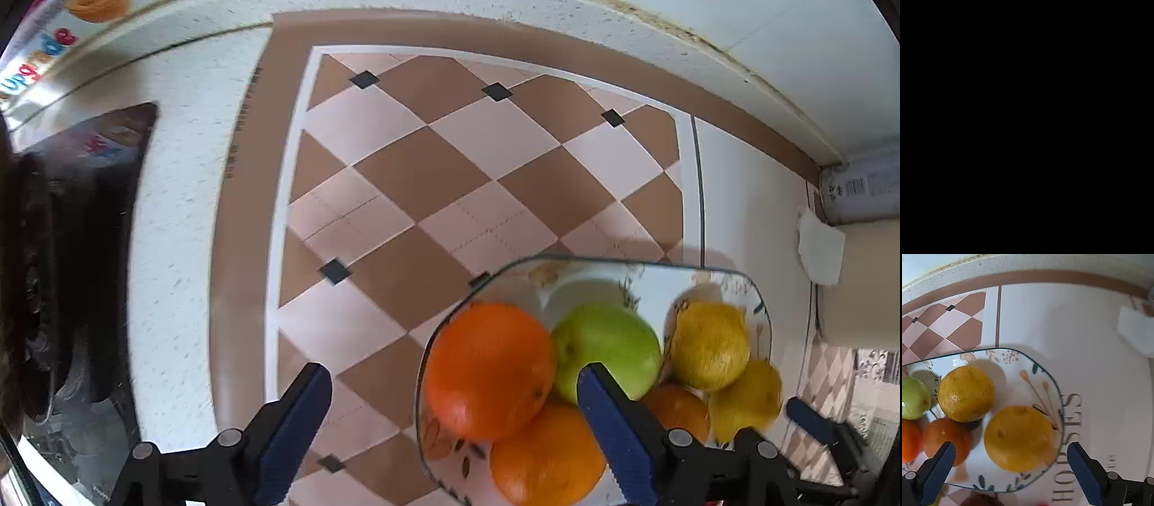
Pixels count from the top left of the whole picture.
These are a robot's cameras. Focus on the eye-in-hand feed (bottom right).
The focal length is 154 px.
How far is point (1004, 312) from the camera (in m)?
0.19
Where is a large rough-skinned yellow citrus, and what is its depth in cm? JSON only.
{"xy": [1018, 438], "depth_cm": 11.2}
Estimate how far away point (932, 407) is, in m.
0.19
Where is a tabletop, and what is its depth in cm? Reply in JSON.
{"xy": [1074, 327], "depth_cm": 17.1}
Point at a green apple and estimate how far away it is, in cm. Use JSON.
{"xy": [909, 398], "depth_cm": 14.5}
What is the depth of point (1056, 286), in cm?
17.7
